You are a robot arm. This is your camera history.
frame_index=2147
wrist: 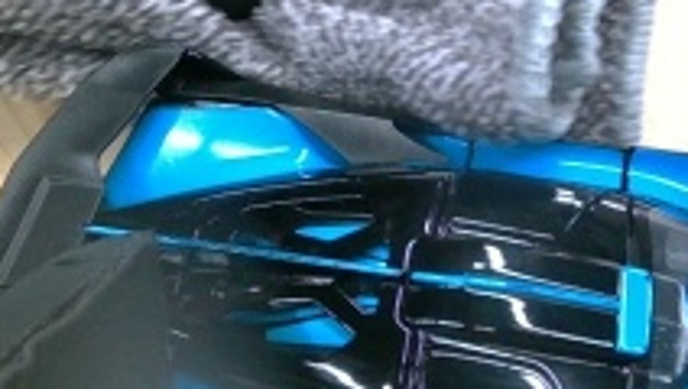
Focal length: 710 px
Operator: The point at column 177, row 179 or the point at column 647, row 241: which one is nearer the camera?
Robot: the point at column 647, row 241
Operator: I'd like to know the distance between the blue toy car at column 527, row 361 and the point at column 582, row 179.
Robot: 34 mm
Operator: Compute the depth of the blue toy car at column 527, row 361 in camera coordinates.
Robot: 84 mm
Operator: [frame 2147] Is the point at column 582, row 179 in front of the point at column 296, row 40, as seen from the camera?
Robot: yes
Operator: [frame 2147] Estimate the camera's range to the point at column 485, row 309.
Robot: 87 mm
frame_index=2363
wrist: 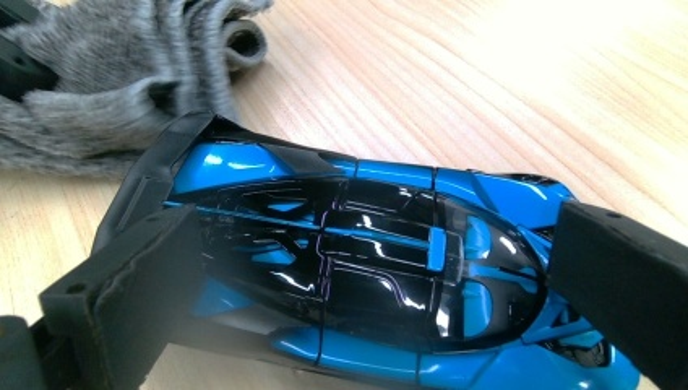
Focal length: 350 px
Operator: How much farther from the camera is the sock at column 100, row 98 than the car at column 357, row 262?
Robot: 27 mm
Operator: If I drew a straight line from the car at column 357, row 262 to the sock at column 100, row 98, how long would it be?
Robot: 100 mm
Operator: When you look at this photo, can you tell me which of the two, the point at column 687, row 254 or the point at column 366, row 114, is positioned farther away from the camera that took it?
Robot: the point at column 366, row 114
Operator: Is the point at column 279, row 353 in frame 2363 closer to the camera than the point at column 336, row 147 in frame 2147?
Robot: yes
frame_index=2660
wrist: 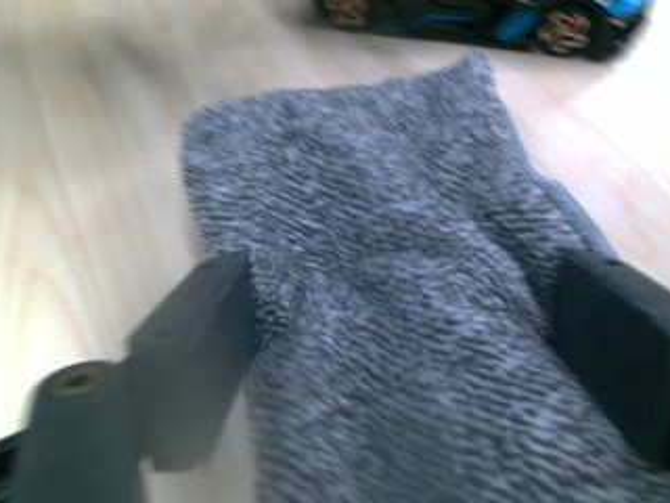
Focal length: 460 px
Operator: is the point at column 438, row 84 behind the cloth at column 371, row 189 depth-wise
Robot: yes
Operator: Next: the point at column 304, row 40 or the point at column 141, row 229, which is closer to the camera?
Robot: the point at column 141, row 229
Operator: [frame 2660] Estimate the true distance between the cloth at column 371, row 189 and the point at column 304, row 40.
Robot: 125 mm
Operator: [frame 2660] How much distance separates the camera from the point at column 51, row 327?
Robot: 139 mm
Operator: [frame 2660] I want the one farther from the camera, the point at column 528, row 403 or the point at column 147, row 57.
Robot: the point at column 147, row 57
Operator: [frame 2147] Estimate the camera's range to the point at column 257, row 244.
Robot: 102 mm
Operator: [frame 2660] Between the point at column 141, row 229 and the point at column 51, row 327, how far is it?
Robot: 39 mm
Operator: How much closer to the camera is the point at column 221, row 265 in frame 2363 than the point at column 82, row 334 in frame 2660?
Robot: 41 mm
